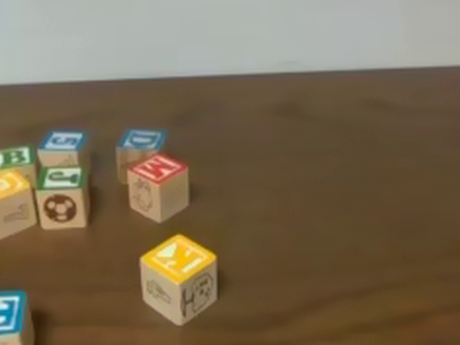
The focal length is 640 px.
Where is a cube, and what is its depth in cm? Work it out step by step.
Location: (179, 263)
Edge pixels: (147, 301), (214, 256)
Apparent size = sqrt((214 - 147)**2 + (301 - 256)**2) = 81 px
Physical size ~ 4.5 cm
Depth = focal length * physical size / apparent size = 640 * 4.5 / 81 = 35.6 cm
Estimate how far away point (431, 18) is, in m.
0.587
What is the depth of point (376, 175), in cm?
45.1
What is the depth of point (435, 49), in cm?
60.1
